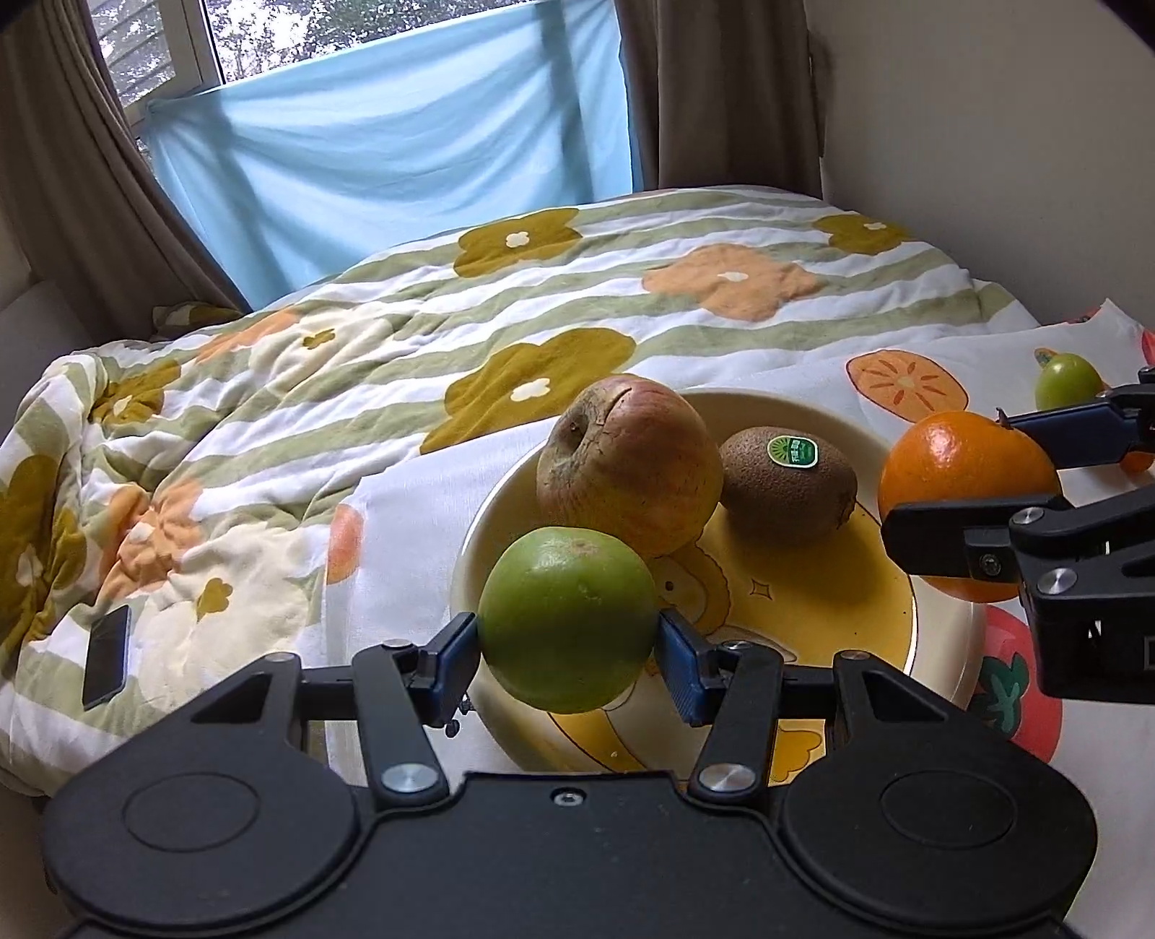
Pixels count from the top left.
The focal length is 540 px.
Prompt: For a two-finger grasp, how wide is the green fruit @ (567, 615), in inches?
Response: 1.8 inches.

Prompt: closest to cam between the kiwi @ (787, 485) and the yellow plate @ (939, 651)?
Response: The yellow plate.

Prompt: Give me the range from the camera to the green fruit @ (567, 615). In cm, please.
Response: 12.5 centimeters.

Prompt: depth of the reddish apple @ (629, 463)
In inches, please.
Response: 6.8 inches.

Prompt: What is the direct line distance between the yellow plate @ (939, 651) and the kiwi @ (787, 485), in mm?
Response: 86 millimeters.

